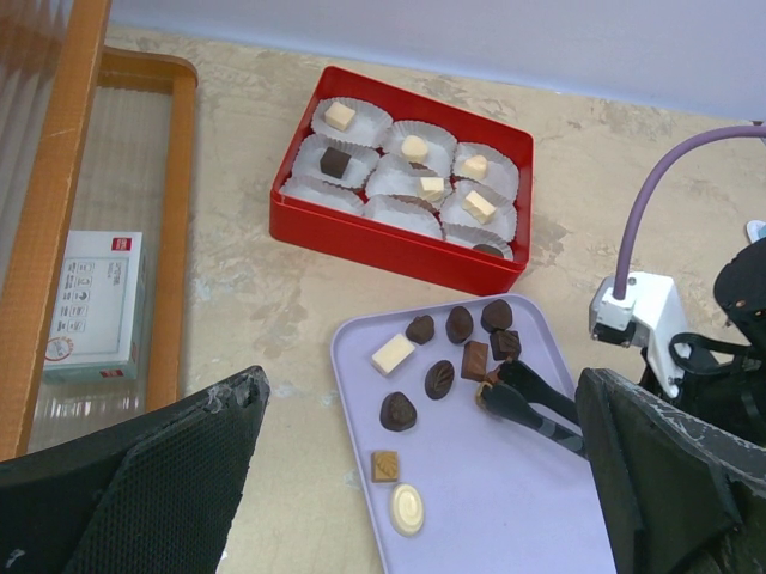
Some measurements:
**Question:** Pushing the white carton at (95, 305) leftward: does that bring it nearer the image centre?
Options: yes | no
**Answer:** no

**Question:** For someone being photographed and looking back at this camera, is the white carton at (95, 305) on their right or left?
Options: right | left
**Answer:** right

